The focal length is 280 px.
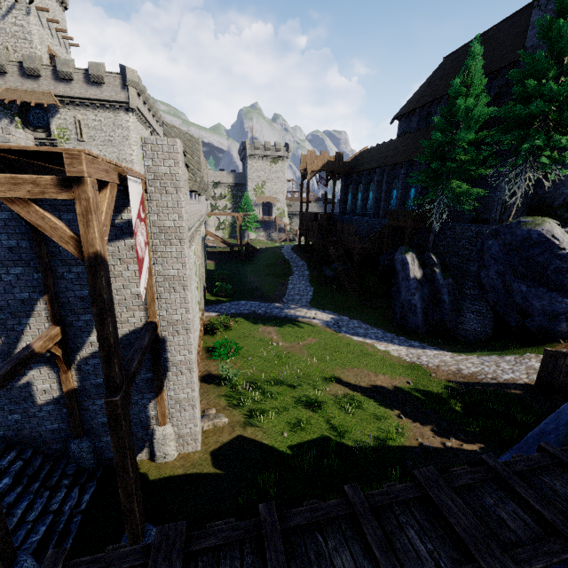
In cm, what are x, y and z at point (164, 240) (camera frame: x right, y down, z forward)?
(-361, -133, 859)

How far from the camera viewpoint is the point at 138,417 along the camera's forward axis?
991 cm

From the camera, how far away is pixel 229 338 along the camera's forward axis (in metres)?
20.4

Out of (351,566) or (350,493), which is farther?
(350,493)

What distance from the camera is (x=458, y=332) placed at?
2111 cm

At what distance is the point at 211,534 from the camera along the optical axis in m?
2.86

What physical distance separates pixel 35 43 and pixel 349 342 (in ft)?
162

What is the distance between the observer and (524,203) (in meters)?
20.5

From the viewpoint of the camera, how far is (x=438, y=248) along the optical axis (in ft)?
80.5

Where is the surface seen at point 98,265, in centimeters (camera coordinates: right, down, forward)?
(-317, -31, 484)

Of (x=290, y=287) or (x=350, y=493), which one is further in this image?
(x=290, y=287)

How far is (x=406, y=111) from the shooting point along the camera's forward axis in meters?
32.8

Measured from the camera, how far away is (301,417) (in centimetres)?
1263

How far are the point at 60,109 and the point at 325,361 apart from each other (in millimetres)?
39241

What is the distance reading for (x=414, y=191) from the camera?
28266mm

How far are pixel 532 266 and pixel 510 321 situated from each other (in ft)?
12.9

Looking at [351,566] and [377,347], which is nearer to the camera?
[351,566]

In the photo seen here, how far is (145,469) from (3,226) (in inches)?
347

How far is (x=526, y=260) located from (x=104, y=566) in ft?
69.3

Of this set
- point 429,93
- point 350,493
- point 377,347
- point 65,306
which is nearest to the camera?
point 350,493

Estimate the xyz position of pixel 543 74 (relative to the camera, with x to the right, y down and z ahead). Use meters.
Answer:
(12.90, -10.38, 14.11)

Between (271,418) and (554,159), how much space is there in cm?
1922

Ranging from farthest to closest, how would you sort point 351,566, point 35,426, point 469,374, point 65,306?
point 469,374 → point 35,426 → point 65,306 → point 351,566
